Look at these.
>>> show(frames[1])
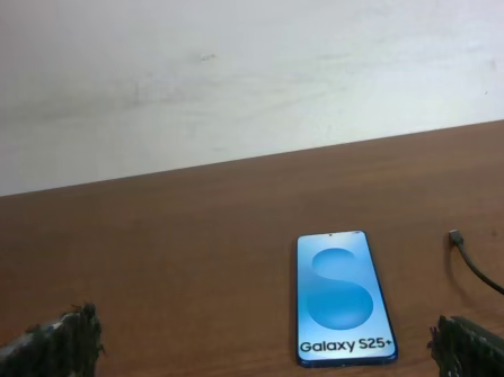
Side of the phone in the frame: right.
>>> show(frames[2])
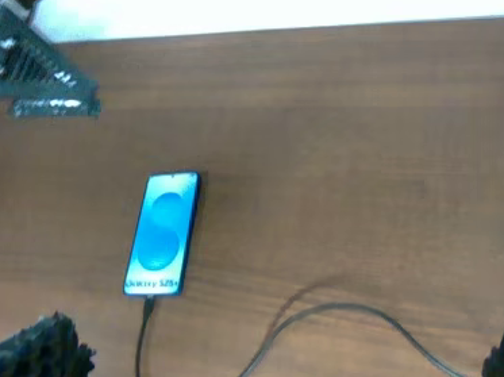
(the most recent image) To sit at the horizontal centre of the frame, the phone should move right.
